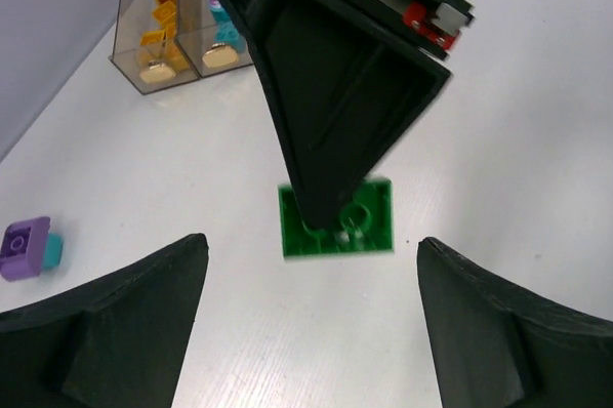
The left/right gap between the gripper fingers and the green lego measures 22 mm to the right.
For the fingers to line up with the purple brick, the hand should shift 288 mm to the left.
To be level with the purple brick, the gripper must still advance 133 mm.
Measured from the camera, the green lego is 174 mm away.
